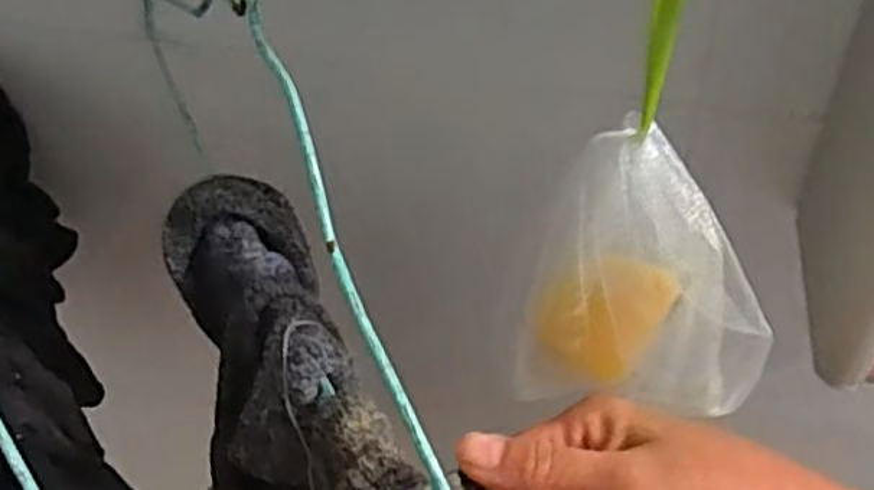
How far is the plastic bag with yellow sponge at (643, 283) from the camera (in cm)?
32.0
